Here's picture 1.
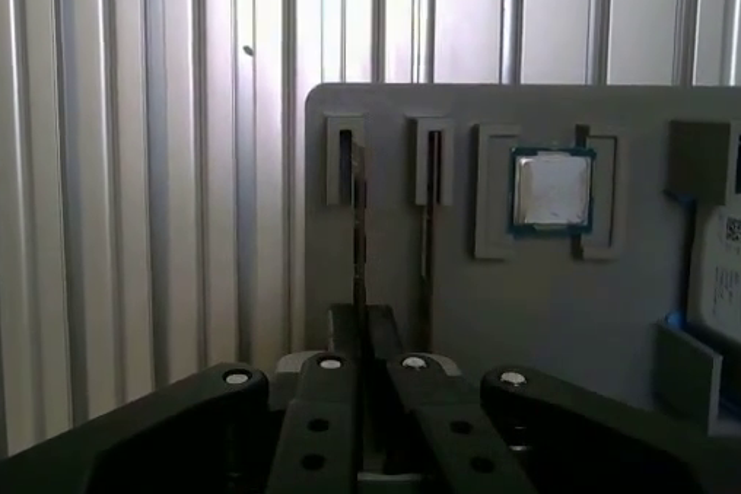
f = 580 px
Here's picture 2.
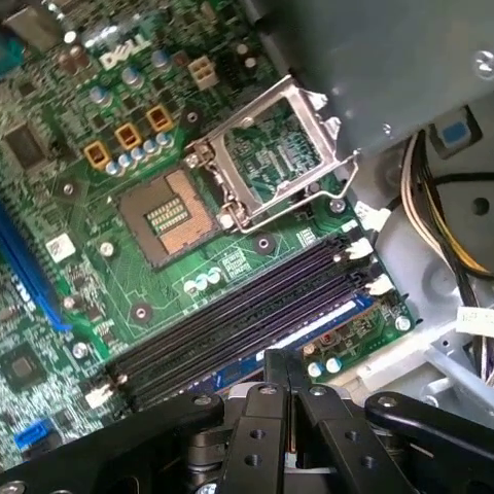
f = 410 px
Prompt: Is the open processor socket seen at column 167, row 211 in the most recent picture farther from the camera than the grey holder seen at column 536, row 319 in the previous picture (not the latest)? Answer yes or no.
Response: No.

